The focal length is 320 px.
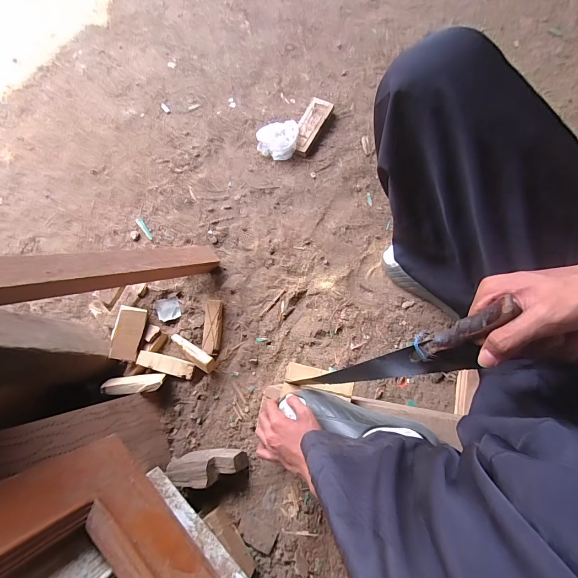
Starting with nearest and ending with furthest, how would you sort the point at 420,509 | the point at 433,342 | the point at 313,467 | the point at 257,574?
the point at 420,509
the point at 433,342
the point at 313,467
the point at 257,574

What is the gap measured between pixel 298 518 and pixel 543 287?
0.627m

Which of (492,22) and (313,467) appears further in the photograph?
(492,22)

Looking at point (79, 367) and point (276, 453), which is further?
point (79, 367)

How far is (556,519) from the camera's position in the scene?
0.135 metres

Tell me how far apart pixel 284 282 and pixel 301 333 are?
13.0 cm

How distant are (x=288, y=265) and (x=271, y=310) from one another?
118mm

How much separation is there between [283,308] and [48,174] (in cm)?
74.1

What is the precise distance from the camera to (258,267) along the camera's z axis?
0.790 metres

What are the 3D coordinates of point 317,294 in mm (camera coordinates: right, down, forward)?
(68, 14, 757)

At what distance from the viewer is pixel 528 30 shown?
0.803 meters

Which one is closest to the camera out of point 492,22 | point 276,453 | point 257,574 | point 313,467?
point 313,467

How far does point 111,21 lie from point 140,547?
51.61 inches

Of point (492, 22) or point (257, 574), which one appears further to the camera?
point (492, 22)

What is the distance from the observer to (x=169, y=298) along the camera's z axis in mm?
786

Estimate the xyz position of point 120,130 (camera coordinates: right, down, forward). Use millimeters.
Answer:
(-469, -441, 921)

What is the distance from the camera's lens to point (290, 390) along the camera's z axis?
0.583m

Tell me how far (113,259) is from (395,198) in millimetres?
460

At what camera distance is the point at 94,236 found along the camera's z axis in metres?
0.850

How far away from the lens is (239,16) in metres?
0.974

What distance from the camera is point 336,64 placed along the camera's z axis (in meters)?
0.890

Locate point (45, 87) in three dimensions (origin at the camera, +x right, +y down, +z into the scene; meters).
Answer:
(-0.696, -0.576, 0.952)

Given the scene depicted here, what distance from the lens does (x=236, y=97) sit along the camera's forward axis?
35.97 inches
